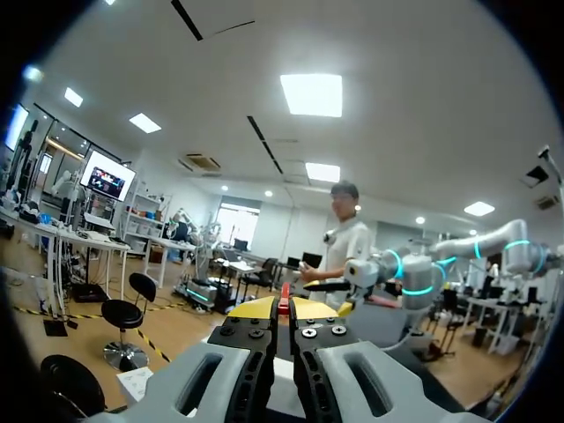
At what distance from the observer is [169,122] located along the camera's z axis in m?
2.35

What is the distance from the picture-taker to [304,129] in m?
2.23

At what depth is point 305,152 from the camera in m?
2.79

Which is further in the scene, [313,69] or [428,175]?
[428,175]

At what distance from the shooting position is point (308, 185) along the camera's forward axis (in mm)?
4059

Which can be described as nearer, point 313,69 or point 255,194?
point 313,69

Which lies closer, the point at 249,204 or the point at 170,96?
the point at 170,96

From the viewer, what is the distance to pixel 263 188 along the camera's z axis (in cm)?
459.1

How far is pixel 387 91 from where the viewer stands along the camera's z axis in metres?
1.27

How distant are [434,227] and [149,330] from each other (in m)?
6.79

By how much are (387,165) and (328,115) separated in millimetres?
1336

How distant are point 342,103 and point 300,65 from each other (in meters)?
0.62

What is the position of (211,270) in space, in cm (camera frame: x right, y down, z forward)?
(-207.1, 144.4, 472.5)

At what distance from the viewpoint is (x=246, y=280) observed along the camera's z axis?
2991mm

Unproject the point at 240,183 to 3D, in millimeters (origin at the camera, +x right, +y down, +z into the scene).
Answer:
(-1155, -855, 4541)

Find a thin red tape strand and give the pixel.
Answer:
(284, 298)

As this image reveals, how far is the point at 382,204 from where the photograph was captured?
3.85m

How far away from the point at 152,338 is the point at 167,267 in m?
3.00
